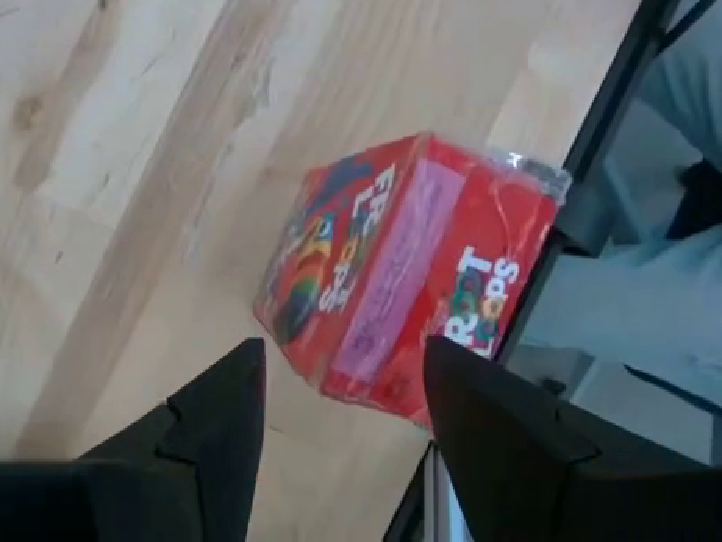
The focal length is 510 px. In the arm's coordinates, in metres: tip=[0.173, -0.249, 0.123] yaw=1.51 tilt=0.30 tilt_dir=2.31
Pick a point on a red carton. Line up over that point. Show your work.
Red carton: at (407, 269)
Spot straight below the gripper: (323, 336)
Gap right in the picture ≈ 0.020 m
Gap up in the picture ≈ 0.016 m
Picture right, in the arm's axes = (cos(yaw), sin(yaw)) = (cos(1.51), sin(1.51)) = (0.061, 0.998)
Picture up, in the arm's axes = (-sin(yaw), cos(yaw)) = (-0.998, 0.061)
Move = gap right × picture right + gap up × picture up = 0.020 × (0.061, 0.998) + 0.016 × (-0.998, 0.061) = (-0.015, 0.021) m
Target = tip + move = (0.173, -0.249) + (-0.015, 0.021) = (0.158, -0.228) m
Distance to move = √((-0.015)² + 0.021²) = 0.026 m
Lined up before moving (within 0.02 m)? 0.026 ≥ 0.02, so no
